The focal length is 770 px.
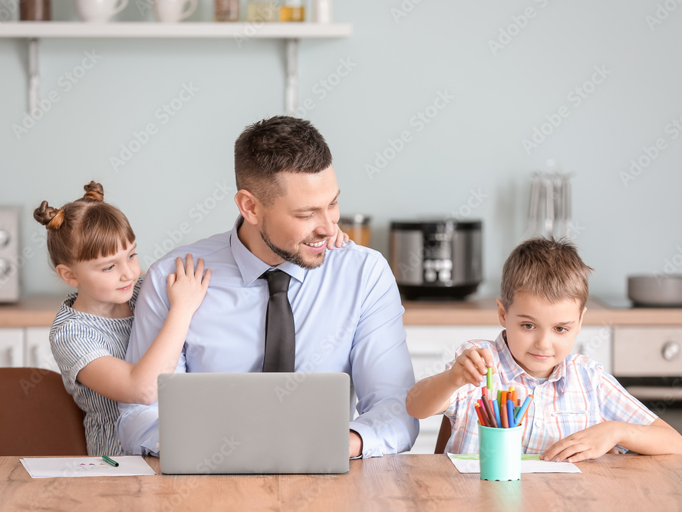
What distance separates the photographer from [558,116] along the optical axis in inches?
119

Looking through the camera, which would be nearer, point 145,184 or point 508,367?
point 508,367

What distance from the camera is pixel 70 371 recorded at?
1575 millimetres

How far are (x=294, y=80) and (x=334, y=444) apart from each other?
6.68 feet

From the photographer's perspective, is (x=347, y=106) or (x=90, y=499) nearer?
(x=90, y=499)

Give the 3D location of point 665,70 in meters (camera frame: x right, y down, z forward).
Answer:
(1.28, -0.73, 3.01)

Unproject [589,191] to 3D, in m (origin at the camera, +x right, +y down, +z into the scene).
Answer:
(0.99, -0.26, 3.05)

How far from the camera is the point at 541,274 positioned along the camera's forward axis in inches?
56.0

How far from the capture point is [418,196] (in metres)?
3.06

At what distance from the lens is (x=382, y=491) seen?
45.9 inches

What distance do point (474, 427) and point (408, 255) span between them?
1.38 meters

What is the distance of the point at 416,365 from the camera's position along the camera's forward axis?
256 centimetres

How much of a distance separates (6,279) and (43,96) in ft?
2.50

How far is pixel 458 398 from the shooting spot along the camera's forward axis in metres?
1.46

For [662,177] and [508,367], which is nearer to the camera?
[508,367]

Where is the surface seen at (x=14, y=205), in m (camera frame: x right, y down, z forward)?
(-1.27, -0.20, 3.00)

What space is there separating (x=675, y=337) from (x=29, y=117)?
2.49m

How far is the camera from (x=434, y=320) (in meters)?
2.55

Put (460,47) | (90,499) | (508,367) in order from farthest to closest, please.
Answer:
(460,47) → (508,367) → (90,499)

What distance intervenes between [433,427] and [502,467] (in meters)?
1.42

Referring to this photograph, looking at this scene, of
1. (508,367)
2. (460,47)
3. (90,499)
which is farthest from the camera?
(460,47)

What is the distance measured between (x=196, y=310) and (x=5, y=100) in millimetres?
1799

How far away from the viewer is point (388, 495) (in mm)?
1151
